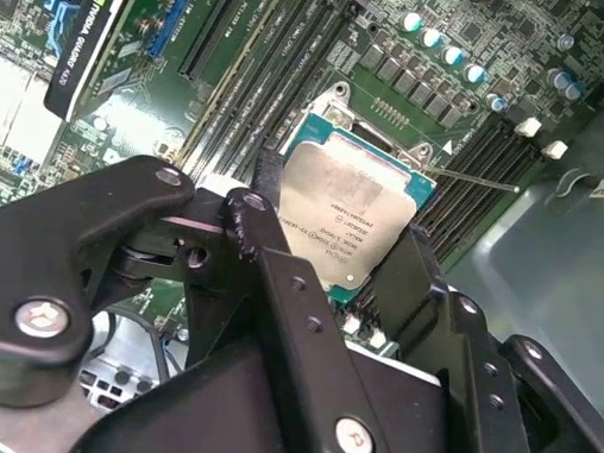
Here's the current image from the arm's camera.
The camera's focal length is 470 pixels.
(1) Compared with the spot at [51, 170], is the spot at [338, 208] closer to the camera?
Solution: Yes.
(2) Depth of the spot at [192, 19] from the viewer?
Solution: ~22.6 centimeters.
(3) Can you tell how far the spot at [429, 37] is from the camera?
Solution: ~22.5 centimeters.
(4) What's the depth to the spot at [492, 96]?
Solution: ~24.1 centimeters.
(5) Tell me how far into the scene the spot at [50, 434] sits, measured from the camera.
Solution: ~5.7 centimeters.
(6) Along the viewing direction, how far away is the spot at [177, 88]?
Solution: ~24.0 centimeters.
